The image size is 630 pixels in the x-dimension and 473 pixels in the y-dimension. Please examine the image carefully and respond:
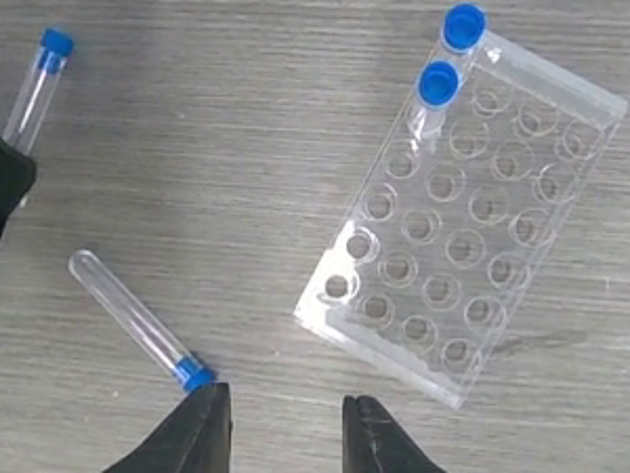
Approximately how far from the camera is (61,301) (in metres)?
0.367

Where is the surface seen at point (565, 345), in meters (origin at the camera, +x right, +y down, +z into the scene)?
(0.105, 0.046, 0.344)

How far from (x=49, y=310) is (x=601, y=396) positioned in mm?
244

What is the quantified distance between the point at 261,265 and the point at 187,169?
53 millimetres

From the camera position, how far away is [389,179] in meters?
0.352

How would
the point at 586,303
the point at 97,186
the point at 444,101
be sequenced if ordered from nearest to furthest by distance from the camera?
1. the point at 444,101
2. the point at 586,303
3. the point at 97,186

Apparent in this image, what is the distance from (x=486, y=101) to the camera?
34.5cm

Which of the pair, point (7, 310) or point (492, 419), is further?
point (7, 310)

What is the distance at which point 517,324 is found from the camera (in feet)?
1.137

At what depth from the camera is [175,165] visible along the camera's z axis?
0.363m

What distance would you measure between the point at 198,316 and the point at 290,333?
0.042m

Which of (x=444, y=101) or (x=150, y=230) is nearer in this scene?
(x=444, y=101)

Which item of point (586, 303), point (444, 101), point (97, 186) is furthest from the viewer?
point (97, 186)

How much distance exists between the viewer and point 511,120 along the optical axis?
343mm

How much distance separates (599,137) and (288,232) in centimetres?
13.4

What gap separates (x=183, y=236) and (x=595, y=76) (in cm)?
18.5

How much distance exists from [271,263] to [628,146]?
0.156 metres

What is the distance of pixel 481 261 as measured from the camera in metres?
0.347

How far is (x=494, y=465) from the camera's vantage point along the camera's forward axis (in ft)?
1.136

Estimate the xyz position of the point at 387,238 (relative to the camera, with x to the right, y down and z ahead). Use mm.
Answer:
(31, 1, 351)

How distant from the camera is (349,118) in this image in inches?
14.01

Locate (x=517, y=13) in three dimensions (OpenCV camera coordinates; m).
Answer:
(0.083, -0.091, 0.350)

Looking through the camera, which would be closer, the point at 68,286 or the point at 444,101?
the point at 444,101
